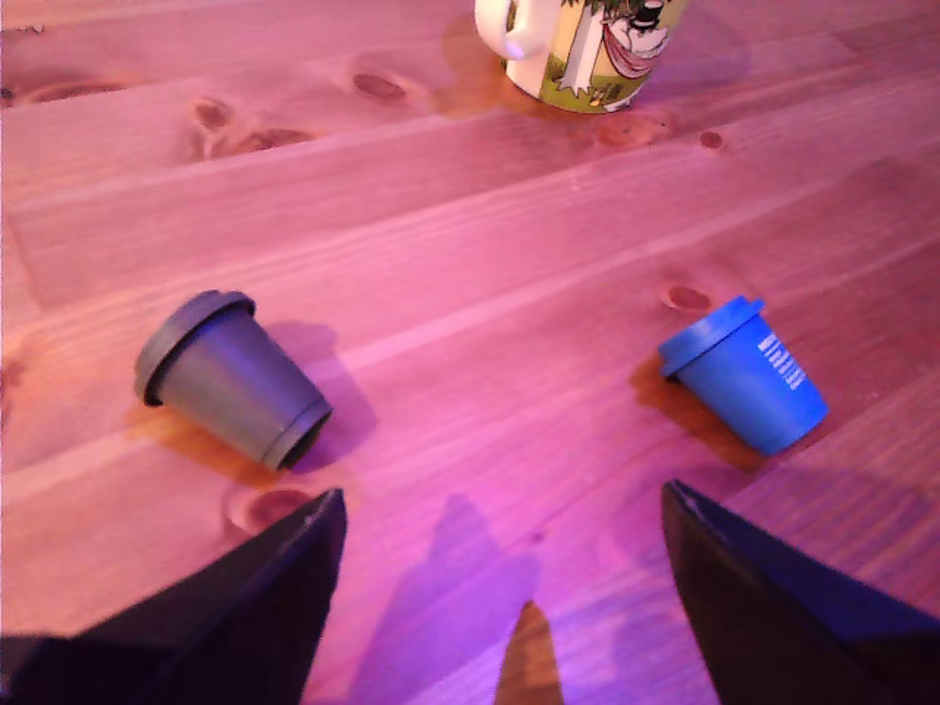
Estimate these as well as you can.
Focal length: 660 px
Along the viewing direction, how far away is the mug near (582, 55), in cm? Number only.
27.1

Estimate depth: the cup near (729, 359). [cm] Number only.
19.6

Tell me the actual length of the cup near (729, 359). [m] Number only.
0.045

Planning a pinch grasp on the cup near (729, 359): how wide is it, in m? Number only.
0.028

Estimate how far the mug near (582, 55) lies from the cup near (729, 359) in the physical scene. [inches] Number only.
5.8

